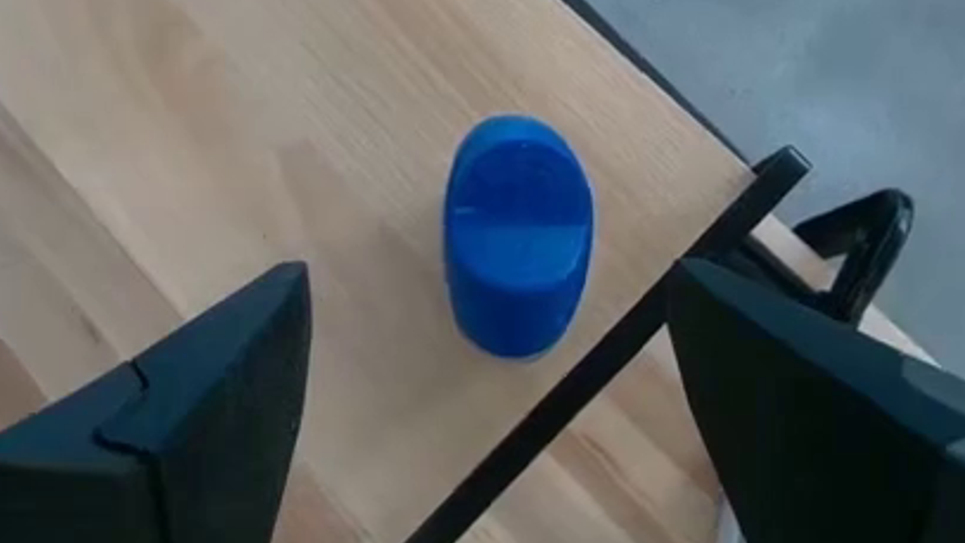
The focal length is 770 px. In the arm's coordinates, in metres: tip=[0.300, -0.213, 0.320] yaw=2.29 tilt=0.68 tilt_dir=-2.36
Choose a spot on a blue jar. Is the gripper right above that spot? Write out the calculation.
Blue jar: at (515, 235)
Going straight down, the gripper lands at: (488, 349)
Offset right in the image ≈ 0.008 m
Offset up in the image ≈ 0.027 m
Image right, in the arm's axes = (cos(yaw), sin(yaw)) = (cos(2.29), sin(2.29)) = (-0.659, 0.752)
Image up, in the arm's axes = (-sin(yaw), cos(yaw)) = (-0.752, -0.659)
Move = offset right × image right + offset up × image up = 0.008 × (-0.659, 0.752) + 0.027 × (-0.752, -0.659) = (-0.026, -0.012) m
New position = tip + move = (0.300, -0.213) + (-0.026, -0.012) = (0.274, -0.225) m
Distance to move = √((-0.026)² + (-0.012)²) = 0.029 m
Lined up (within 0.02 m)? 0.029 ≥ 0.02, so no
